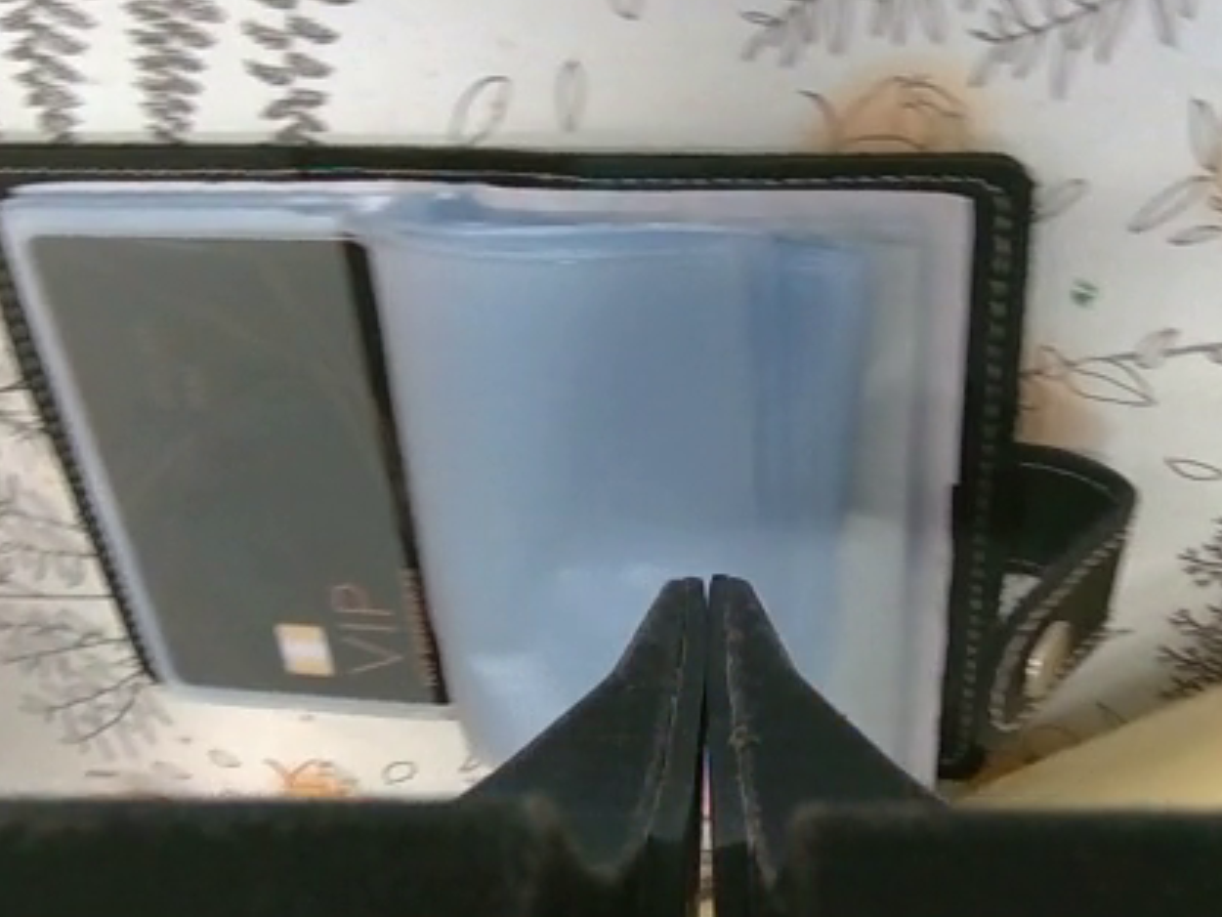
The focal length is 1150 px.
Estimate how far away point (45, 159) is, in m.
0.17
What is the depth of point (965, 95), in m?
0.14
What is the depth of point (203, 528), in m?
0.19
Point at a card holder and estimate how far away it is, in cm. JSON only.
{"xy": [487, 394], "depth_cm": 16.6}
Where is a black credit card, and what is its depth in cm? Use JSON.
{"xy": [212, 358], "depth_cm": 17.2}
